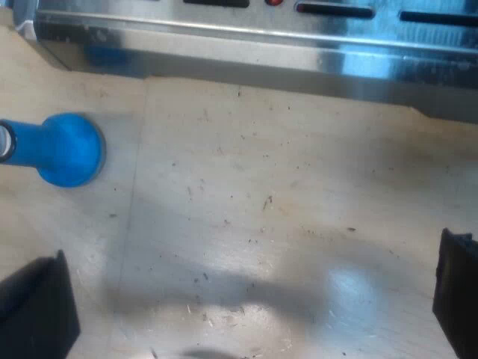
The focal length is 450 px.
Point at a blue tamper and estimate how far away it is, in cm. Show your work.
Position in the image: (67, 149)
Endpoints: (53, 115), (53, 184)
Span in the image = 184 − 115 = 69 px
Real span ≈ 4.6 cm
Depth = focal length × real span / span in the image = 450 × 4.6 / 69 = 30.0 cm
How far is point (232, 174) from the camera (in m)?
0.29
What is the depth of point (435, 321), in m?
0.25
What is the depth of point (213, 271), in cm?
29.1
